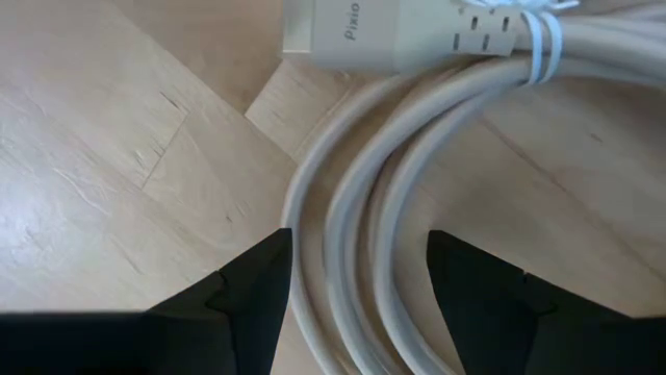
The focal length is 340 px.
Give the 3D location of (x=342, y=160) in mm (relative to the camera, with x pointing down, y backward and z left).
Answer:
(-8, -102, -4)

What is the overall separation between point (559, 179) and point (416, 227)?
1.62 inches

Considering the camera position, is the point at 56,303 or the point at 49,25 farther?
the point at 56,303

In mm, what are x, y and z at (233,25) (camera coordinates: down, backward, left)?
(-47, -98, 28)

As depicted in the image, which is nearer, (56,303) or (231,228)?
(231,228)

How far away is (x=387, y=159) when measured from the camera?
97 mm

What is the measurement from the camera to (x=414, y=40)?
7.9 cm

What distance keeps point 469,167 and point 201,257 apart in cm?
9.3

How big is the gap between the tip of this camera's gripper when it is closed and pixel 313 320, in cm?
3.2

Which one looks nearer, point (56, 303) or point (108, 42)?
point (108, 42)

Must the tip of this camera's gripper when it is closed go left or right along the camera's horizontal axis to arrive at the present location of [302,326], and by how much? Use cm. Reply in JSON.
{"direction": "left", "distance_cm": 2.0}

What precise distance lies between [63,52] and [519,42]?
134mm

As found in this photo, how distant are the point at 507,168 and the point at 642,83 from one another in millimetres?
34

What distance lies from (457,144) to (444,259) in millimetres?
33

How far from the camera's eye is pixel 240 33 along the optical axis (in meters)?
0.099

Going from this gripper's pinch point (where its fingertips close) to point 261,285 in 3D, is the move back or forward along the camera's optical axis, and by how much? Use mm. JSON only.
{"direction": "back", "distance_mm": 35}

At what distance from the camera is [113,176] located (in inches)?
4.63

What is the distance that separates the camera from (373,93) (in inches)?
3.60

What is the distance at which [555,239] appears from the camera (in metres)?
0.098

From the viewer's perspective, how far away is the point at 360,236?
0.348 feet

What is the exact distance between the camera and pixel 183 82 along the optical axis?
105 mm

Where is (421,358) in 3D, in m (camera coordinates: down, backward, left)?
(0.056, -0.110, -0.030)

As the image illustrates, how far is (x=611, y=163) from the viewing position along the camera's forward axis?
0.090 meters

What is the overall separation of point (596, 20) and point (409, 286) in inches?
3.34

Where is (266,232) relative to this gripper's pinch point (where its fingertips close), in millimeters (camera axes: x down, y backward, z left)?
(-3, -4, 32)
